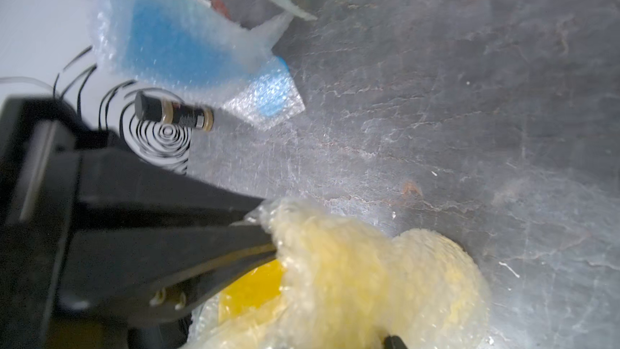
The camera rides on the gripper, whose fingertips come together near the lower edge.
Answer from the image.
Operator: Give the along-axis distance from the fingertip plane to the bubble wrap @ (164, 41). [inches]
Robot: It's 7.1 inches.
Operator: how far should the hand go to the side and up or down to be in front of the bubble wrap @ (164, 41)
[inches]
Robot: Go 6.0 inches left and 4.6 inches up.
